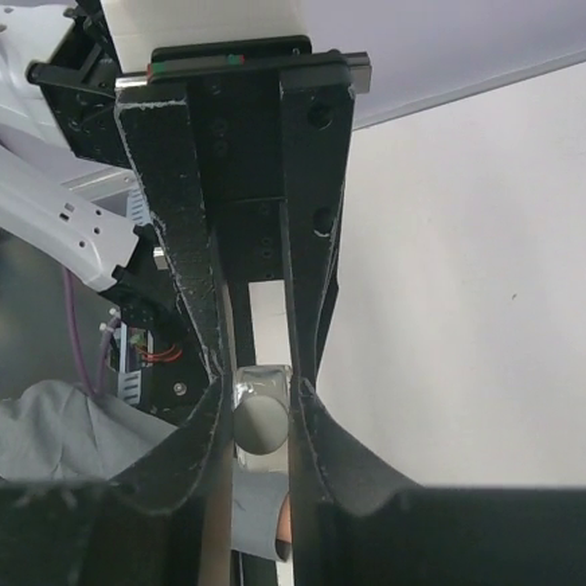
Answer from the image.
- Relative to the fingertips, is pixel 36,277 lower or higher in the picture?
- higher
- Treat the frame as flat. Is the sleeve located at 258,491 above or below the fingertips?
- below
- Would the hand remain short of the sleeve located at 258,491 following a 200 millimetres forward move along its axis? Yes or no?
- no
